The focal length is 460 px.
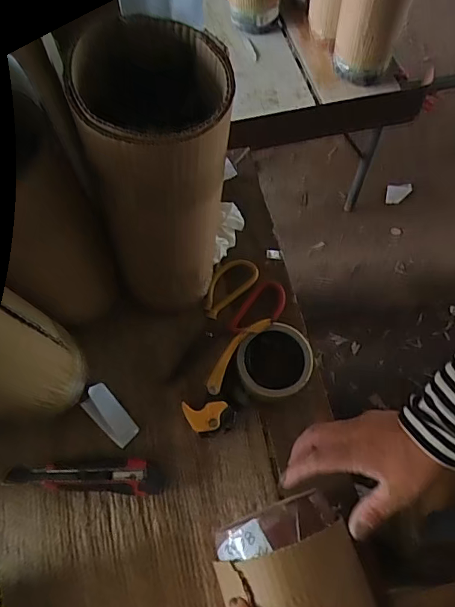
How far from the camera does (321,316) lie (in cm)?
132.8

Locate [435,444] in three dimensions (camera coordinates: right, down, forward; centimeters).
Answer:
(17.4, 11.7, 38.2)

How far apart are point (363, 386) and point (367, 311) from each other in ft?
0.74

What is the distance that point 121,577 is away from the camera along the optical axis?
1.674ft

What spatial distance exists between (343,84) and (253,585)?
101.8 centimetres

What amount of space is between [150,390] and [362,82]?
2.840ft

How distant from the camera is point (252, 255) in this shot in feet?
2.15

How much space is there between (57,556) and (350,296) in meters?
1.03

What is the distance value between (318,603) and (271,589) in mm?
40

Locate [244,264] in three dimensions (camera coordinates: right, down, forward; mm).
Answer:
(24, -55, 650)

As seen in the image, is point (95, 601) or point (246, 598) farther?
point (95, 601)

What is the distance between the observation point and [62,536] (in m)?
0.53

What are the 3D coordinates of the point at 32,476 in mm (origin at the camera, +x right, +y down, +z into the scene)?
(-232, 205, 543)

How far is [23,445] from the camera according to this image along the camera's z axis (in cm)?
54.8

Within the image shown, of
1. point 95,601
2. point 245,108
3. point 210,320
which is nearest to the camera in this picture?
point 95,601

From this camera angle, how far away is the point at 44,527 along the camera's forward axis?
52.8 centimetres

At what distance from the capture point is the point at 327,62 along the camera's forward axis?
1102 mm

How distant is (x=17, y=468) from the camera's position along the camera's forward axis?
0.55 m

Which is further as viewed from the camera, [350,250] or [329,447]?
[350,250]

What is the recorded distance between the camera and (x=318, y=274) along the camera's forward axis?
1.33 metres

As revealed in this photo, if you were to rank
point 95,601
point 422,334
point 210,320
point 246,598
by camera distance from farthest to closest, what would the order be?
point 422,334 > point 210,320 > point 95,601 > point 246,598

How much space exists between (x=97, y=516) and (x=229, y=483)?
0.518 feet
